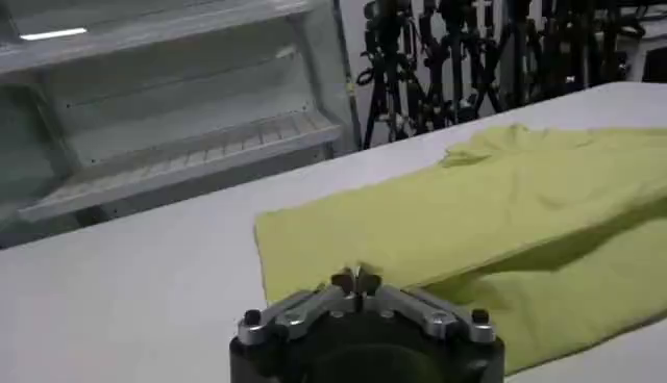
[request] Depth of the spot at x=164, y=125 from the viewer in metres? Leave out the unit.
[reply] 1.247
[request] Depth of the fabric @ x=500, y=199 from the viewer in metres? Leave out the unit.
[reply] 0.371
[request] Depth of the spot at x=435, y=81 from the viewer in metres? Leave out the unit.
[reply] 1.196
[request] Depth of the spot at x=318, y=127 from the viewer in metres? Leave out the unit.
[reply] 1.065
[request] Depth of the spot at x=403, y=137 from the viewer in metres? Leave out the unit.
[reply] 1.155
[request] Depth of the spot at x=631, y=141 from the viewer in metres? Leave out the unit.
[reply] 0.438
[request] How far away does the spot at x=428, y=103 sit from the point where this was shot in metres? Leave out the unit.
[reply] 1.226
